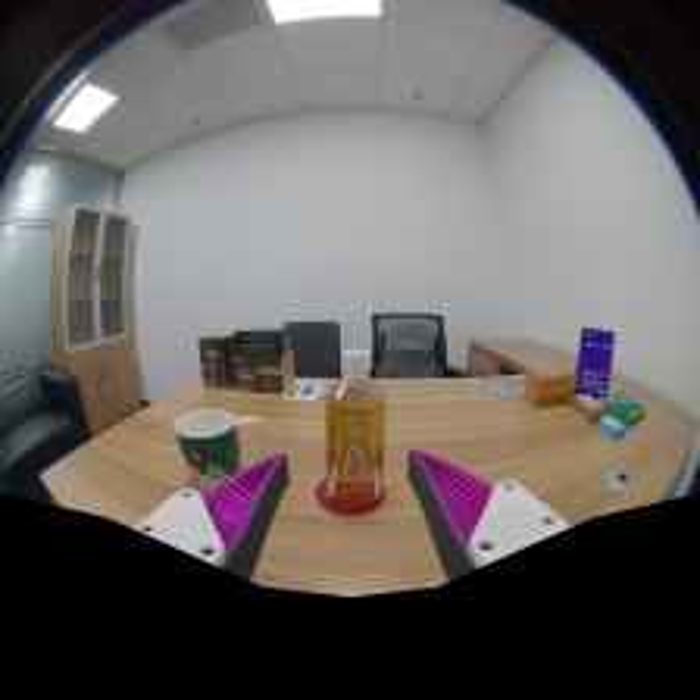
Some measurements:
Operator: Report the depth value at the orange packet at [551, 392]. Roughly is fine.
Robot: about 517 millimetres
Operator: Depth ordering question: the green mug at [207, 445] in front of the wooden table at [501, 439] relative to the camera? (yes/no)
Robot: yes
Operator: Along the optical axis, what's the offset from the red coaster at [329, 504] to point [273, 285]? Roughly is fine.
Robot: about 1489 millimetres
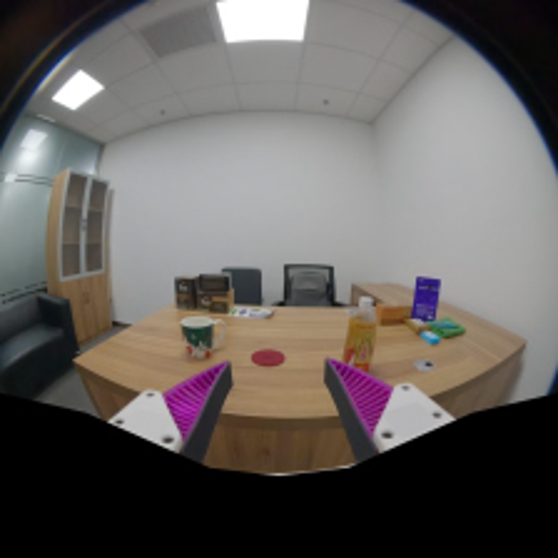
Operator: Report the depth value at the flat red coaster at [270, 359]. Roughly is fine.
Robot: about 530 millimetres
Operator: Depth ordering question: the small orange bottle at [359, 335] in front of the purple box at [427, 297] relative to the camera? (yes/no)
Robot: yes
